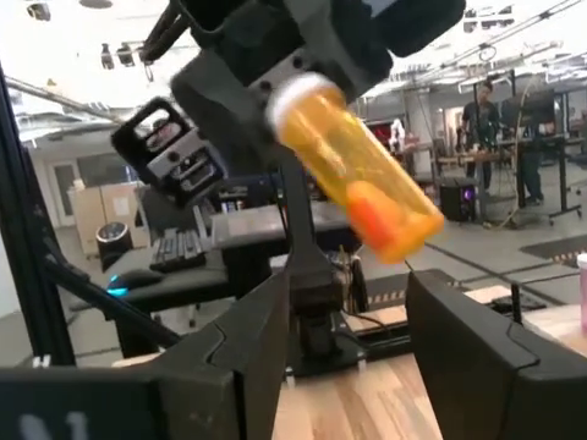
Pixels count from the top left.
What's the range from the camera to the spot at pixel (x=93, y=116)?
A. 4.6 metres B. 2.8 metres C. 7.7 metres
A.
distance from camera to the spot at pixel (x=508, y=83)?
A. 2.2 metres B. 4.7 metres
B.
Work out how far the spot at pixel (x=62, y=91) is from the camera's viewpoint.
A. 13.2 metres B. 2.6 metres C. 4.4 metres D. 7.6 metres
C.
